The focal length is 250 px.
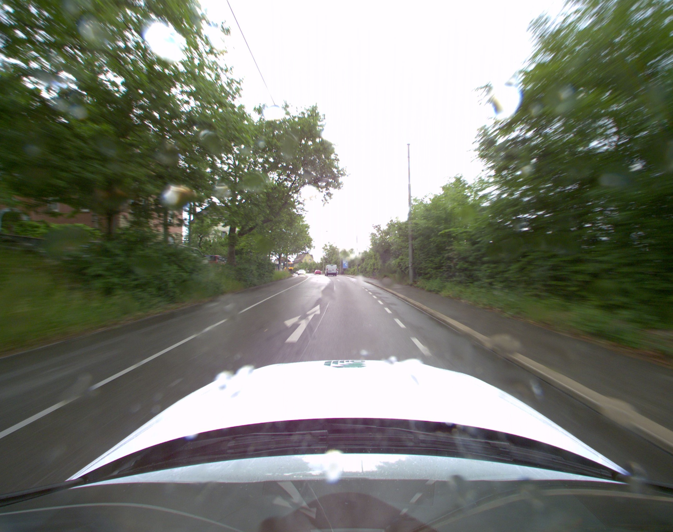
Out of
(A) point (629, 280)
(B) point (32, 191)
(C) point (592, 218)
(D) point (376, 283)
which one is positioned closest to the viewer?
(A) point (629, 280)

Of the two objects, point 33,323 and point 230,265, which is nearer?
point 33,323

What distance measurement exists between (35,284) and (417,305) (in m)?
11.4

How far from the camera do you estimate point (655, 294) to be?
4.29 m

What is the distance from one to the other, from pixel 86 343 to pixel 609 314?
11.3 metres

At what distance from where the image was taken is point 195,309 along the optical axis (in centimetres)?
1011

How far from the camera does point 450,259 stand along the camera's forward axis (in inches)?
511

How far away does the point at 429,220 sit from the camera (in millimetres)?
13892

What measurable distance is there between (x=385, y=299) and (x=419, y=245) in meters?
6.36

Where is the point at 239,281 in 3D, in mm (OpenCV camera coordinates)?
(-7474, 1261, 18417)

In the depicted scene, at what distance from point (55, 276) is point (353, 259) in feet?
186

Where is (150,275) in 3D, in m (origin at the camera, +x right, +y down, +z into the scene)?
(-7.06, 0.41, 9.33)

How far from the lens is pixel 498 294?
7580 mm

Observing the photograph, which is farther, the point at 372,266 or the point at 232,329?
the point at 372,266

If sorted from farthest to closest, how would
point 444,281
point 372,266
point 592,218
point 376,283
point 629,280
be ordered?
1. point 372,266
2. point 376,283
3. point 444,281
4. point 592,218
5. point 629,280

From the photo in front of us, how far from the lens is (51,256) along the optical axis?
829 centimetres

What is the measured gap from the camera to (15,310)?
5797mm

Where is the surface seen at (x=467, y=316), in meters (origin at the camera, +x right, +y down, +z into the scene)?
(3.41, 1.39, 6.80)

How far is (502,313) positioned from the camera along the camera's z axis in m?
6.92

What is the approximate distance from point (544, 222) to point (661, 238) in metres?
2.56

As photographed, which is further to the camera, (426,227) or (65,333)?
(426,227)

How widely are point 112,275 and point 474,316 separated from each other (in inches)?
454

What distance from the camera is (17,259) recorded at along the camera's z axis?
727cm
